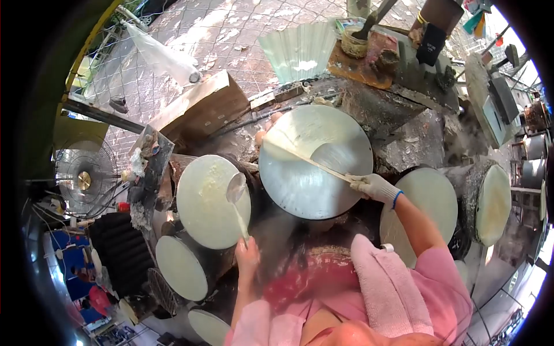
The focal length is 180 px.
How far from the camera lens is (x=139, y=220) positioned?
71.8 cm

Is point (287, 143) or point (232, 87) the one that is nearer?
point (287, 143)

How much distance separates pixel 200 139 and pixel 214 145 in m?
0.165

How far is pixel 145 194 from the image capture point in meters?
0.748

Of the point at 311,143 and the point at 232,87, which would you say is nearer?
the point at 311,143

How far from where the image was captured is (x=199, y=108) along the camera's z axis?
52.41 inches

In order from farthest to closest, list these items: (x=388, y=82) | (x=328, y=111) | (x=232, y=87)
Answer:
(x=232, y=87)
(x=328, y=111)
(x=388, y=82)

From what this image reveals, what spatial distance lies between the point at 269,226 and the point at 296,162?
0.938 metres

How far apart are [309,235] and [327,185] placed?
83.0cm

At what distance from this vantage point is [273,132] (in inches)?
23.68

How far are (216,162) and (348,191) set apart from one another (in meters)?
0.499

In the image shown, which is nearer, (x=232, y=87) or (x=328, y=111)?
(x=328, y=111)

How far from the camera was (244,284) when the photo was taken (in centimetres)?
41.0

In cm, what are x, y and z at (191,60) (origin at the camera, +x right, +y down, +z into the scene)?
(-61.7, -77.5, 78.1)

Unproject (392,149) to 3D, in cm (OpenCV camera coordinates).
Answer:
(83.1, -28.3, 125.8)

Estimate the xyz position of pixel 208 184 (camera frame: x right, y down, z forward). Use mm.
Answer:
(-325, 0, 654)

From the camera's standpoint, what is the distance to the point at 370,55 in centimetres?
42.2

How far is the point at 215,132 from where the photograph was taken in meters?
1.489

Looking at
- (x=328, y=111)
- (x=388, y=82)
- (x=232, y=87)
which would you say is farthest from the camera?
(x=232, y=87)

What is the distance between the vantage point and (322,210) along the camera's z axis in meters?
0.577

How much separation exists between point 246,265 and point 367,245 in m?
0.302

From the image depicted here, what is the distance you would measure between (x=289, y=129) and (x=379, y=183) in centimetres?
34.6

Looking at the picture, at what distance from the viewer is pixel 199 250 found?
2.303 ft
